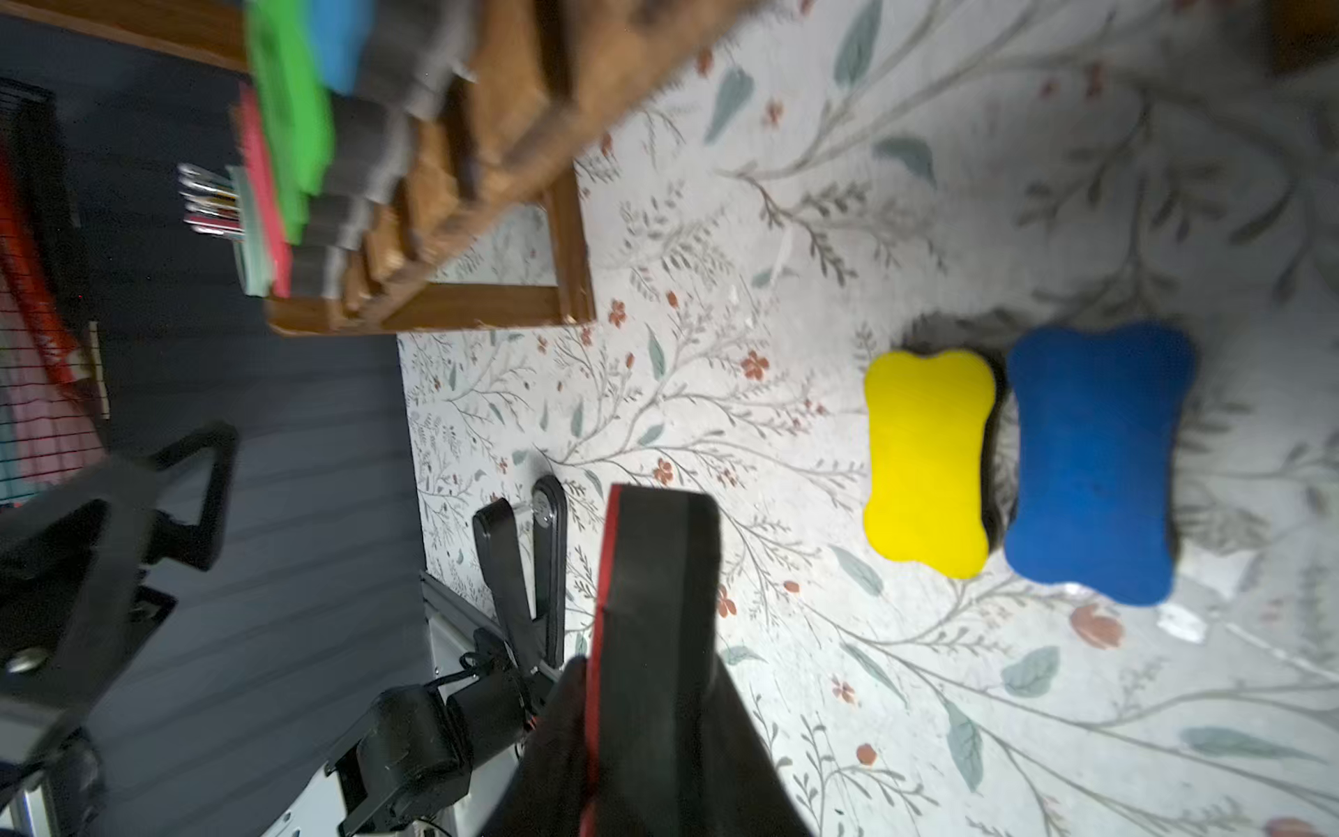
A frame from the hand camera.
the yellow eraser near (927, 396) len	67 mm
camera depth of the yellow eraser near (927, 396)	155 mm
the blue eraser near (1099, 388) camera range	123 mm
